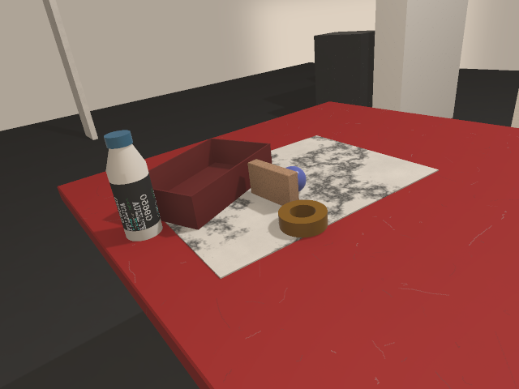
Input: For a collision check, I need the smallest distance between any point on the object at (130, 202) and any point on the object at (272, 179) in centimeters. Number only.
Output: 14
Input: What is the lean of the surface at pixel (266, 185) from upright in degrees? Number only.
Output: 0
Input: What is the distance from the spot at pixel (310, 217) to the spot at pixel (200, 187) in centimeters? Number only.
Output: 22
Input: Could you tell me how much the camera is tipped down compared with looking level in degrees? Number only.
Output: 26
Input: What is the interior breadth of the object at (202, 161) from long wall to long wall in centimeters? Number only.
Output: 12
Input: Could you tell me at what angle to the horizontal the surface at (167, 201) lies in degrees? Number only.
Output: 90
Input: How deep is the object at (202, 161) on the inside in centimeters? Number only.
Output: 5
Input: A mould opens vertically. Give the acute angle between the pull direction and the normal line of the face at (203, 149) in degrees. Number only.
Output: 90
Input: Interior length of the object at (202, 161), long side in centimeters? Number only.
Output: 20
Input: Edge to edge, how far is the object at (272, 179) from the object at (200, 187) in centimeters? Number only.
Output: 1
